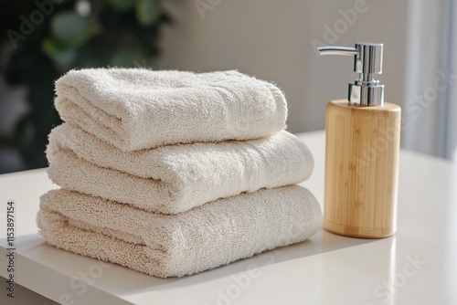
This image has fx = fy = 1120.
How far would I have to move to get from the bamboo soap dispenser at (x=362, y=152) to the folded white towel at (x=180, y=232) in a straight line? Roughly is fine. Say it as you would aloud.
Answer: Twenty-one centimetres
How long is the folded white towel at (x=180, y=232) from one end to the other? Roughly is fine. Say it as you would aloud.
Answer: Twenty-four centimetres
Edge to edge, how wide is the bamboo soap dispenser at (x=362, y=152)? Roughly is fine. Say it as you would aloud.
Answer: Seven centimetres
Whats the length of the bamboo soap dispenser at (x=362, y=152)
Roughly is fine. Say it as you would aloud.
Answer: Eighteen centimetres
